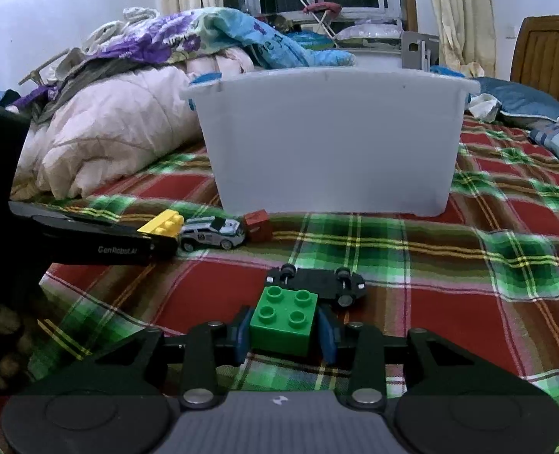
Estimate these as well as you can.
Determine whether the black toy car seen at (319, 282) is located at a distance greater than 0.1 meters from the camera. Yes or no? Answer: Yes.
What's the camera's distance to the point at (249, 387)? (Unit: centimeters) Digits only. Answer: 13.5
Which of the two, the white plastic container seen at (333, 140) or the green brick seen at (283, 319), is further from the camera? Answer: white plastic container
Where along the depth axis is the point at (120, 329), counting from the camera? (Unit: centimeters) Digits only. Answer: 17.6
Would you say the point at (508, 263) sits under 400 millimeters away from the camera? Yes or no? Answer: Yes.
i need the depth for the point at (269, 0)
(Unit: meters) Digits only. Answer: 2.199
